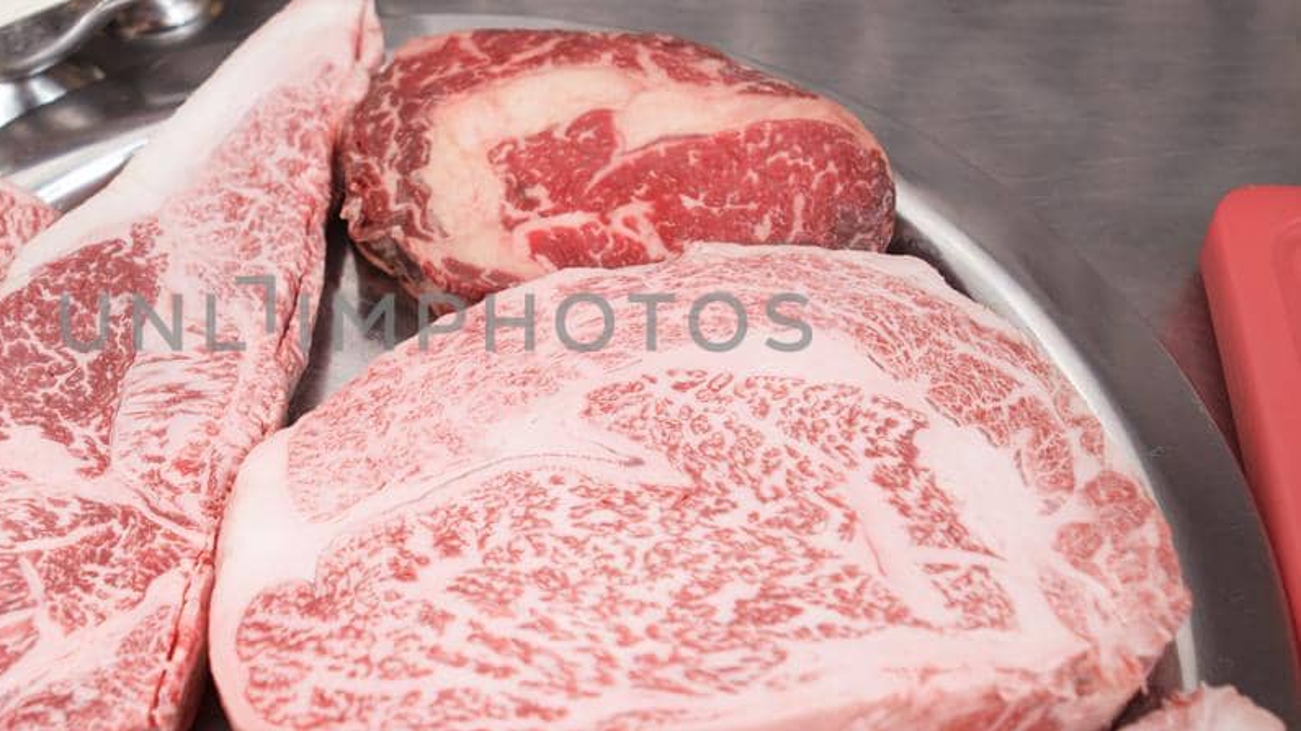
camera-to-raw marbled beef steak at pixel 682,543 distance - 52.8 centimeters.
